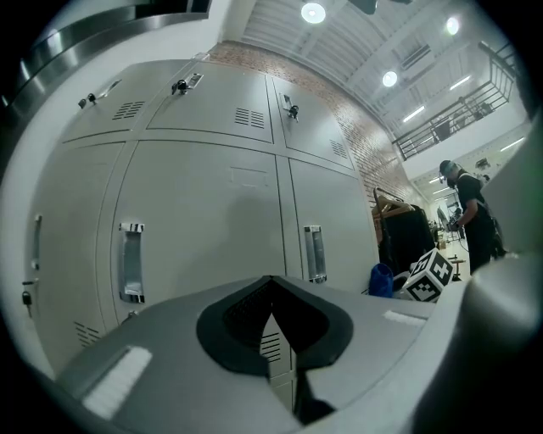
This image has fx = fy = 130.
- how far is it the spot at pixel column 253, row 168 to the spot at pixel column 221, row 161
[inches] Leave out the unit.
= 2.2
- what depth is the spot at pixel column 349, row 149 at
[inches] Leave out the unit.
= 15.9
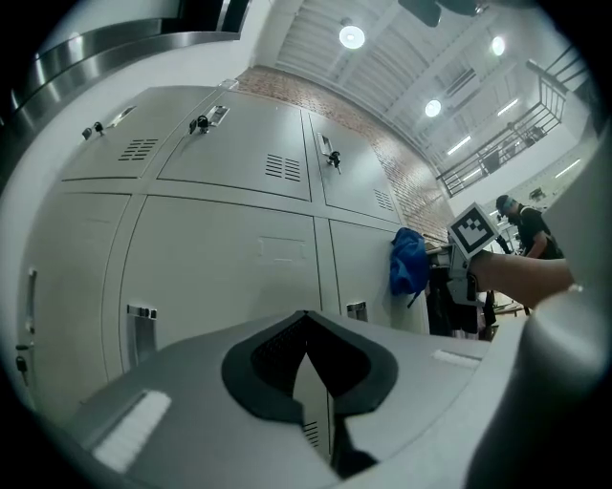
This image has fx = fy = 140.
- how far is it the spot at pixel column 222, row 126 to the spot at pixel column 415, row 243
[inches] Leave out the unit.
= 18.8
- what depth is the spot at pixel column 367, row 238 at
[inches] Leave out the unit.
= 11.1
